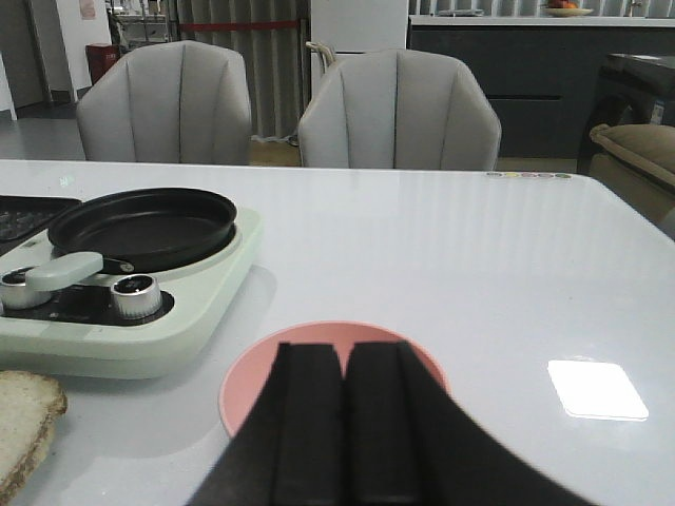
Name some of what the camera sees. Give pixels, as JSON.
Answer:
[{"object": "pink bowl", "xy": [254, 385]}]

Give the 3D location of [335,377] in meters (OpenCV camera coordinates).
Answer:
(0.000, 0.026, 0.100)

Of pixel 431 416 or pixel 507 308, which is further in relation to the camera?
pixel 507 308

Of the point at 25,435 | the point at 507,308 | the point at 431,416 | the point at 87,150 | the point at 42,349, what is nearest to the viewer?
the point at 431,416

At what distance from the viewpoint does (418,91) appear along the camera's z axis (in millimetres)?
1298

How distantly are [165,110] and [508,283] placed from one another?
1.21 meters

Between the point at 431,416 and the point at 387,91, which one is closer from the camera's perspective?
the point at 431,416

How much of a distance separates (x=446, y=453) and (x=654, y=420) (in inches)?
14.52

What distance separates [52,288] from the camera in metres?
0.34

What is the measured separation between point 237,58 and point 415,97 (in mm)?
505

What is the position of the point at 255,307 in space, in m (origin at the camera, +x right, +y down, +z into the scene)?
(-0.076, 0.064, 0.500)

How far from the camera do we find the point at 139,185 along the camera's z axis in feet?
2.73

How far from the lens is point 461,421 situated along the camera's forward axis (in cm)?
8.5

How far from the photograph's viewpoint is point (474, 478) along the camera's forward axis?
71 millimetres

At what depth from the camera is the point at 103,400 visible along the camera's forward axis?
0.38m

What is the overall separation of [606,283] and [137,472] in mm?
475

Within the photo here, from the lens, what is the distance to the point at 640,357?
0.43m

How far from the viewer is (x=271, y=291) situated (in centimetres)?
52.7
